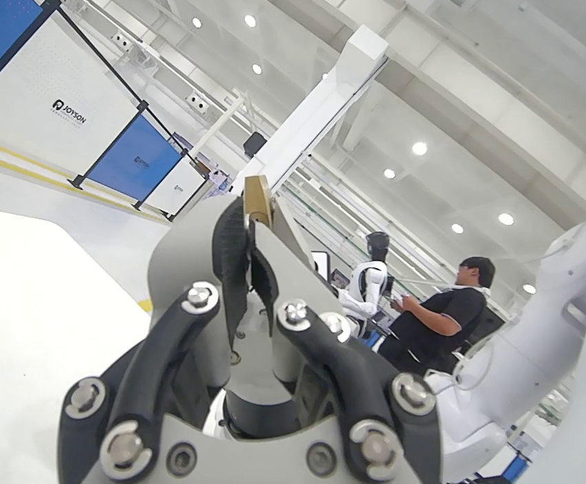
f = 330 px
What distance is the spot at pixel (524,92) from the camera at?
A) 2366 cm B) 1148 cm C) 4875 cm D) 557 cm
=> D
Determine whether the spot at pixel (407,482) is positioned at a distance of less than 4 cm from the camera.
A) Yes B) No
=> B
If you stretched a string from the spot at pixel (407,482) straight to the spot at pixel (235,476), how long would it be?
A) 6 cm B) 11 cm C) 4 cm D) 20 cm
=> C
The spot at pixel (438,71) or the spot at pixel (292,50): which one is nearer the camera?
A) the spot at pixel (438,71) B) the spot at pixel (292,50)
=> A
